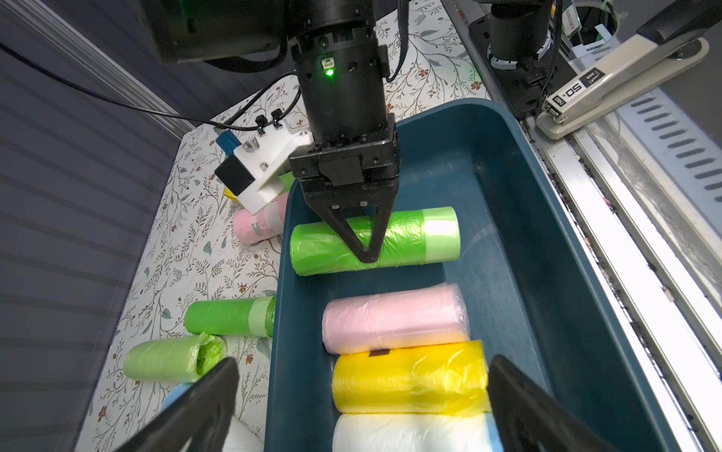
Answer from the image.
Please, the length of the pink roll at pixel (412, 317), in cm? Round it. Around 13 centimetres, longest side.
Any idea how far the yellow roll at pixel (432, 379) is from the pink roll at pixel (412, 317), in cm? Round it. Roughly 4 centimetres in a straight line.
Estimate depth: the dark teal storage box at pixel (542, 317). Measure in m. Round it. Its depth is about 0.21 metres.
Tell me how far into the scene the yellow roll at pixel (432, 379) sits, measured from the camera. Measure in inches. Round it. Close to 7 inches.
